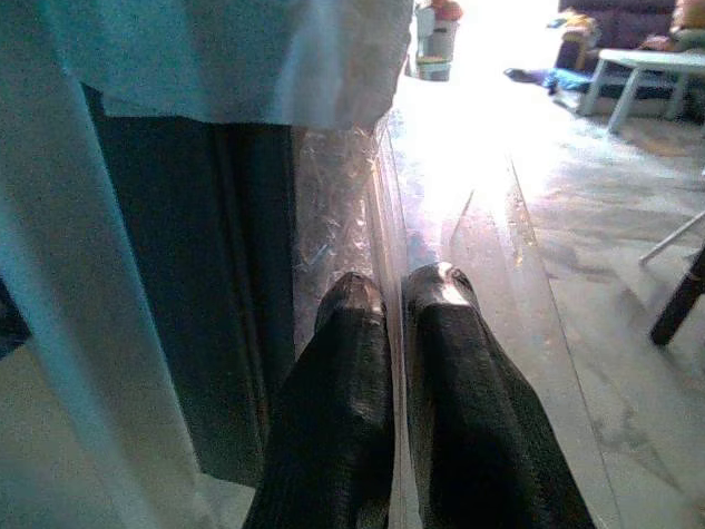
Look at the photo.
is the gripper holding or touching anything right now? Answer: A thin, clear, plastic-looking edge runs between the two fingers, and they seem to be closed on it.
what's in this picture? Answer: A wrist-camera view of two black gripper fingers pointing down toward a shiny floor, with a light blue cloth hanging on the left and some furniture in the bright background.
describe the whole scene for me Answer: The camera looks past two dark gripper fingers at a glossy, marbled floor in what looks like a home. A pale blue cloth hangs over a dark upright surface on the left, and a low white table stands near a dark sofa at the upper right. Strong light washes out the far part of the floor.
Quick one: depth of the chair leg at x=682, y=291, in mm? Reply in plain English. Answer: 990 mm or so.
